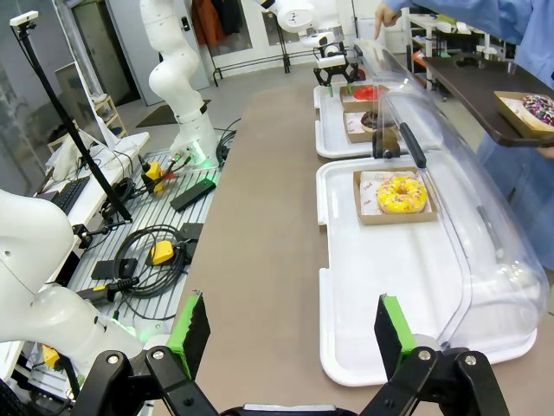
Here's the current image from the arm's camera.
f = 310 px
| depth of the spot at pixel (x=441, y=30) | 228.4 centimetres |
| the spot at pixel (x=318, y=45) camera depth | 78.4 centimetres |
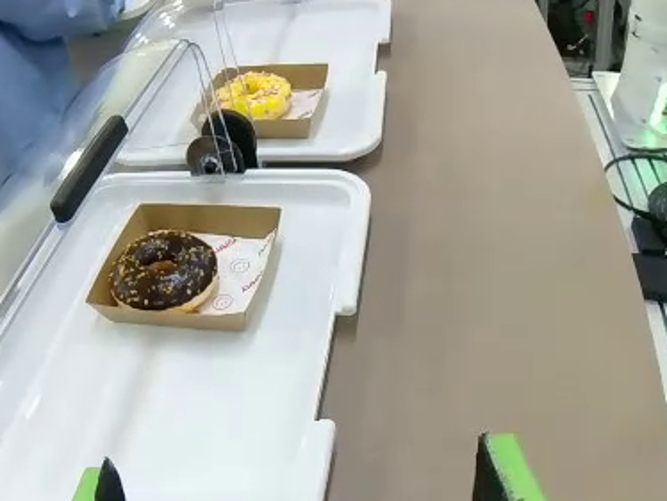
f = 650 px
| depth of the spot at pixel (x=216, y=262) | 55.5 centimetres |
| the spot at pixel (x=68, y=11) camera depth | 80.2 centimetres |
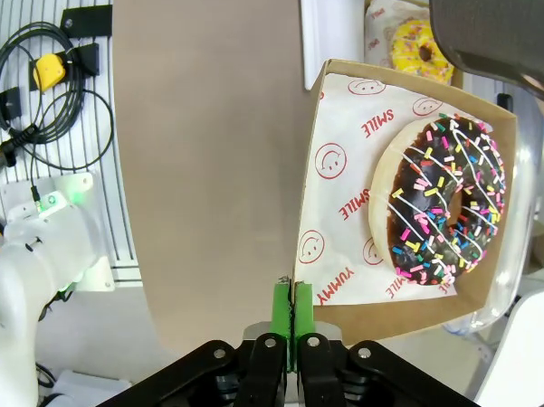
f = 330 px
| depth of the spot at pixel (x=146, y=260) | 43.9 centimetres |
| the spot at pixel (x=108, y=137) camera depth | 52.3 centimetres |
